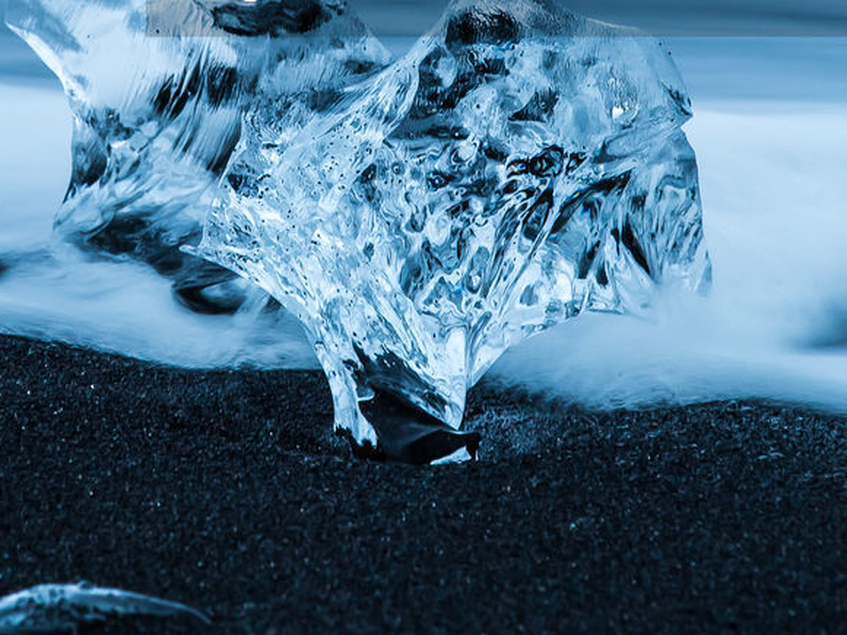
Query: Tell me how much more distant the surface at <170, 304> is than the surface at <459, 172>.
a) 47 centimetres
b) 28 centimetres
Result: b)
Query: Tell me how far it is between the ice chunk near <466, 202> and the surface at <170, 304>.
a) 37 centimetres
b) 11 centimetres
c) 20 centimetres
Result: a)
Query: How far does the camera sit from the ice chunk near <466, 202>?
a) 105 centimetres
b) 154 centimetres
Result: b)
